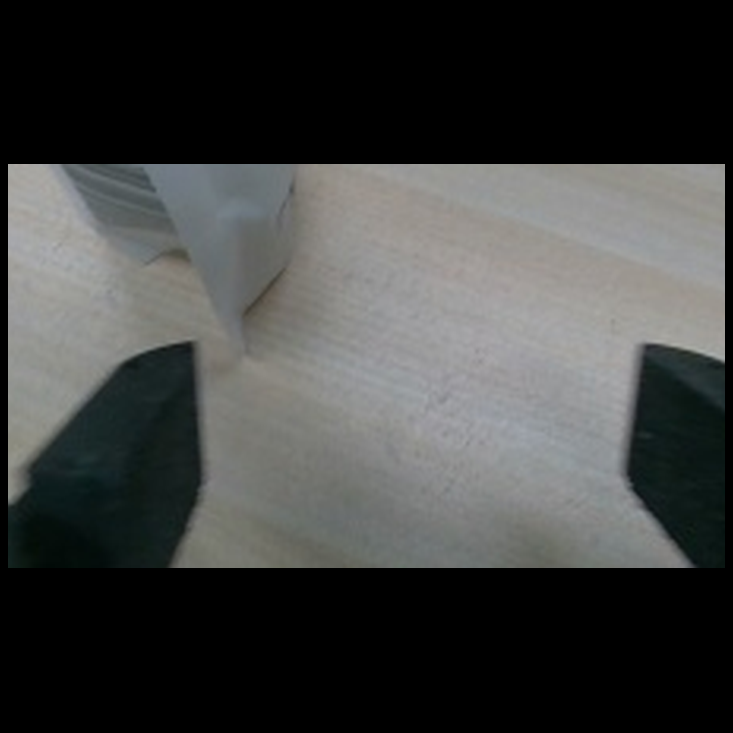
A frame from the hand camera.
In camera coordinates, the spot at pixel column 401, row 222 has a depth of 15.3 cm.
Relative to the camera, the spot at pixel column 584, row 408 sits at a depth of 13.4 cm.
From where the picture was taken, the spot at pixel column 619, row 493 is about 12.6 cm away.
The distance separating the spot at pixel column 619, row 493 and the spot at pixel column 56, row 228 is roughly 13.0 cm.
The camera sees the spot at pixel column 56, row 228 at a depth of 15.2 cm.
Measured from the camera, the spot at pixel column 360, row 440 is 13.1 cm away.
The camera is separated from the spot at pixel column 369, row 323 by 14.2 cm.
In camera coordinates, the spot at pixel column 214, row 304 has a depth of 12.3 cm.
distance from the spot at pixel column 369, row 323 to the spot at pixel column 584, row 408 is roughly 4.6 cm
